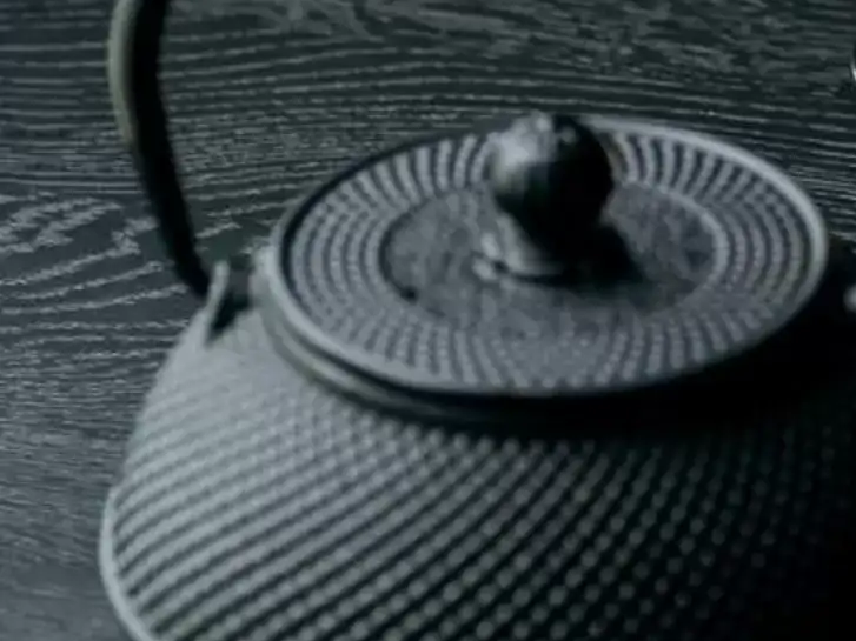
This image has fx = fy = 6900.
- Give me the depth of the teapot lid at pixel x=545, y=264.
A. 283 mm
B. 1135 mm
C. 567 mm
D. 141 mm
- B. 1135 mm
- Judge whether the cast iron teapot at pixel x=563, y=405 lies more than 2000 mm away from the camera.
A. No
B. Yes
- A. No
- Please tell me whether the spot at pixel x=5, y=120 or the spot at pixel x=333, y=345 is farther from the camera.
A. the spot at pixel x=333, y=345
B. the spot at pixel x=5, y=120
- B. the spot at pixel x=5, y=120
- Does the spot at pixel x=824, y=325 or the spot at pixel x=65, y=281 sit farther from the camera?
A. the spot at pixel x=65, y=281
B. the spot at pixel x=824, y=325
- A. the spot at pixel x=65, y=281
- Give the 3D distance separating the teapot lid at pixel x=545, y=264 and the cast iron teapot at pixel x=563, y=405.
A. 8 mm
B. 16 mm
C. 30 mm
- C. 30 mm
